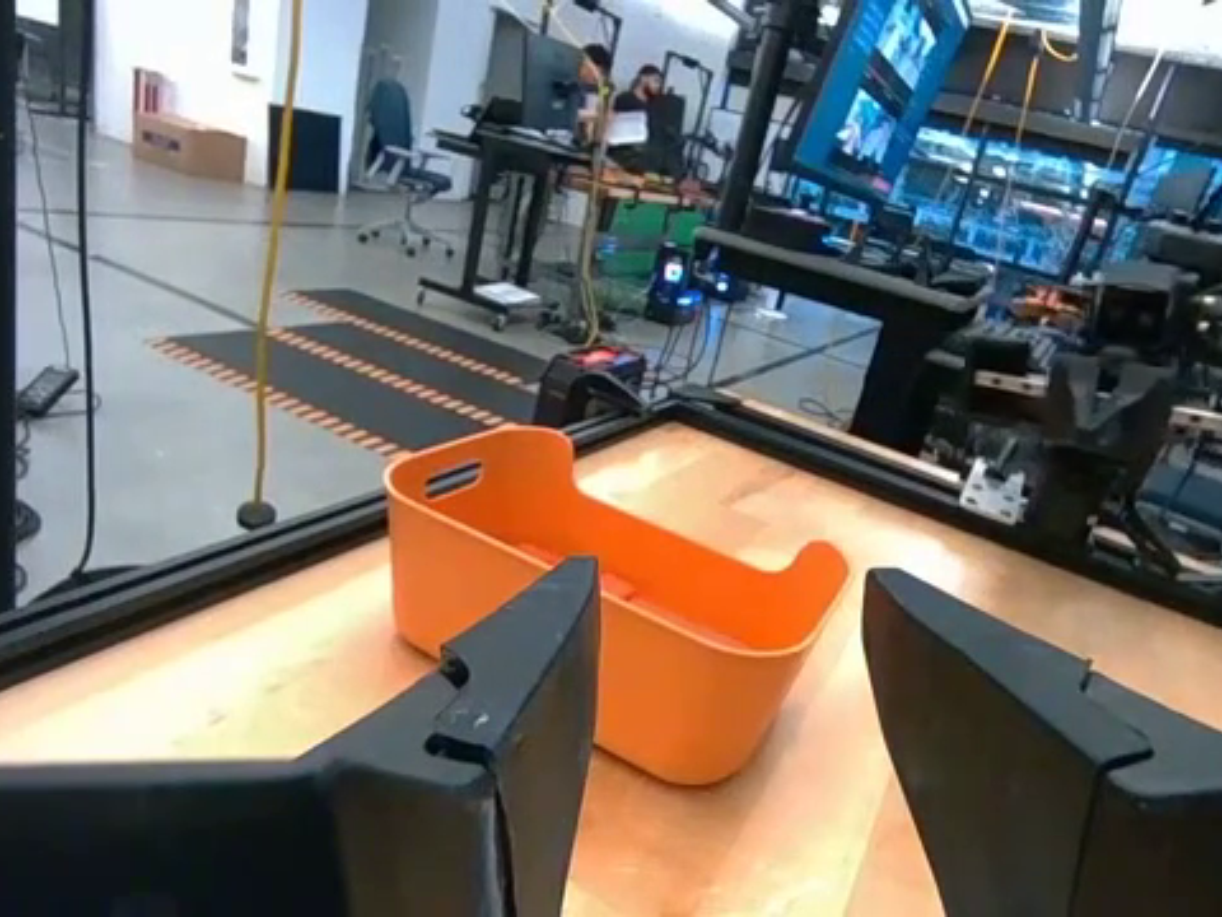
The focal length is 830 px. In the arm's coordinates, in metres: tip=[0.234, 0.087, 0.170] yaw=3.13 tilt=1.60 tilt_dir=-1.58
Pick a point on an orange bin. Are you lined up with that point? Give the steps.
Orange bin: at (711, 666)
Where the gripper would land if lowered vertically: below the image
Offset right in the image ≈ 0.033 m
Offset up in the image ≈ 0.171 m
Image right, in the arm's axes = (cos(yaw), sin(yaw)) = (cos(3.13), sin(3.13)) = (-1.000, 0.012)
Image up, in the arm's axes = (-sin(yaw), cos(yaw)) = (-0.012, -1.000)
Move = offset right · image right + offset up · image up = 0.033 · (-1.000, 0.012) + 0.171 · (-0.012, -1.000) = (-0.035, -0.171) m
Goal = tip + move = (0.234, 0.087) + (-0.035, -0.171) = (0.199, -0.084) m
Length of the move = √((-0.035)² + (-0.171)²) = 0.175 m
Lined up (within 0.02 m)? 0.175 ≥ 0.02, so no
